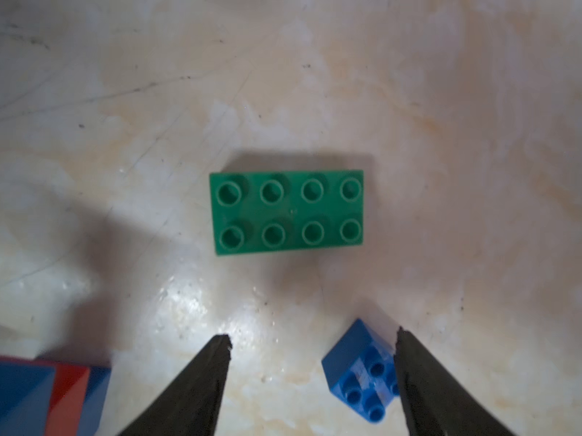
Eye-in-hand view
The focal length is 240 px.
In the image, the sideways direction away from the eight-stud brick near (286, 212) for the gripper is right.
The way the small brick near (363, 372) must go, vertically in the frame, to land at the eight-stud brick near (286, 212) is up.
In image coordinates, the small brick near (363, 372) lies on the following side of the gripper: right.
